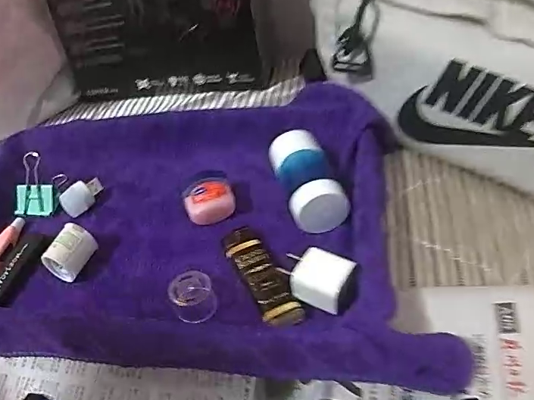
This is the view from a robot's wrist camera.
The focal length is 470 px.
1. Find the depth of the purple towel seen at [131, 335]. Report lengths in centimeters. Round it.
25 cm
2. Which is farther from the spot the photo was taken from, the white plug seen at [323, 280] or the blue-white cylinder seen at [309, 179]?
The blue-white cylinder
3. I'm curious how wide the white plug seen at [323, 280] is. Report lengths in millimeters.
33 mm
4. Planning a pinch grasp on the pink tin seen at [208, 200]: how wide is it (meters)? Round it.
0.04 m
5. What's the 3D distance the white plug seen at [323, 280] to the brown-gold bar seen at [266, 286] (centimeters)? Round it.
4 cm
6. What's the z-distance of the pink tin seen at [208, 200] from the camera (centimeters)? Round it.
32 cm
